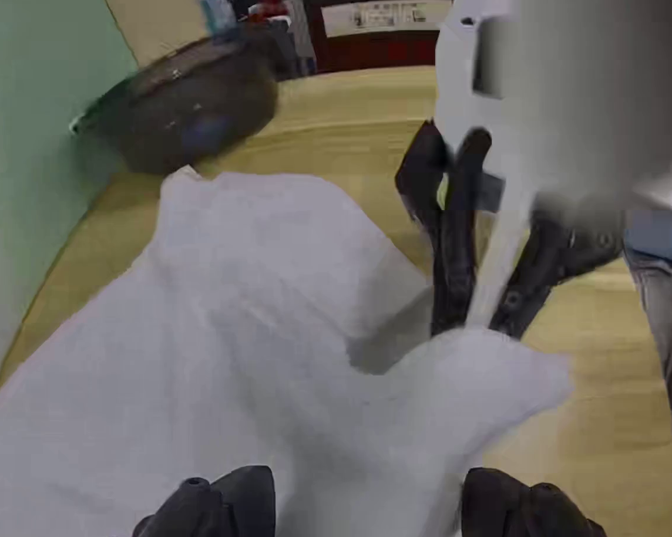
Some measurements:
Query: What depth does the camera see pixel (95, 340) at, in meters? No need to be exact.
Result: Pixel (95, 340) sits about 0.29 m away.
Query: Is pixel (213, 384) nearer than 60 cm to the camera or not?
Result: yep
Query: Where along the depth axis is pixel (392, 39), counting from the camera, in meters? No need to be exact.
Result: Somewhere near 1.06 m.
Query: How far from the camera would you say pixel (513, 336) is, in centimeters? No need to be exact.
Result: Estimated at 11 cm.
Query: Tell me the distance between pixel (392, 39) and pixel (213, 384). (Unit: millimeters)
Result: approx 1288 mm
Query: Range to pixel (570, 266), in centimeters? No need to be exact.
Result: 10 cm from the camera.
